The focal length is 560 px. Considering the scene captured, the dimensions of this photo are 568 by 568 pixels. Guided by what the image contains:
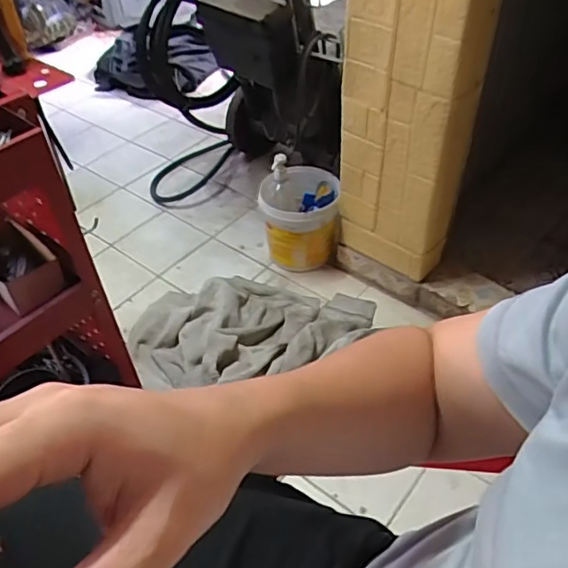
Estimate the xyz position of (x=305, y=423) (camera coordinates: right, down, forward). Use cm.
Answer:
(1.1, 6.9, 27.6)

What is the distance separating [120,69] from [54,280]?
125.0cm

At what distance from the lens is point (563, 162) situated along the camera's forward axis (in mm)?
1527

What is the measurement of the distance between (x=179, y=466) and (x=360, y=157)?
102.1 cm

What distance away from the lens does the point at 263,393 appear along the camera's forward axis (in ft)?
0.87

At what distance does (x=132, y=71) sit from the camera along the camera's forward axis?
72.24 inches

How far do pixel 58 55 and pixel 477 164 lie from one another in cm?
153.9

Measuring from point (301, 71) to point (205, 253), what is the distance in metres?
0.51

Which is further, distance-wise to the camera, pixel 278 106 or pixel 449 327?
pixel 278 106

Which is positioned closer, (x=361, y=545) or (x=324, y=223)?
(x=361, y=545)

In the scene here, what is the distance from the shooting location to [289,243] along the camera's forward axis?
131.3 centimetres

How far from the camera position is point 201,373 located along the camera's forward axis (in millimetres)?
1051

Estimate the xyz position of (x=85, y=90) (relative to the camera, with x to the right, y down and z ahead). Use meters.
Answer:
(-0.680, -0.663, 1.922)

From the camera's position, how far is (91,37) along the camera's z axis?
6.704ft

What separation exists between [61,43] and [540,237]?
1735mm

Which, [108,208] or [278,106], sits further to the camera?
[108,208]

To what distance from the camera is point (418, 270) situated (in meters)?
1.23

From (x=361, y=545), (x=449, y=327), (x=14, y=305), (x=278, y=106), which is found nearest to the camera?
(x=449, y=327)

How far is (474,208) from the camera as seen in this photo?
139.2cm

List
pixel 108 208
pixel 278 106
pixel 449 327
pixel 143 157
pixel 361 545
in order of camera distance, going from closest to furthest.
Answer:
1. pixel 449 327
2. pixel 361 545
3. pixel 278 106
4. pixel 108 208
5. pixel 143 157

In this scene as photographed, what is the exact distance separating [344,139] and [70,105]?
3.868 ft

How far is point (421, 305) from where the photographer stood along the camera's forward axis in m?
1.25

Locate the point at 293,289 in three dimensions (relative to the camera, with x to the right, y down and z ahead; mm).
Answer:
(24, 12, 1335)
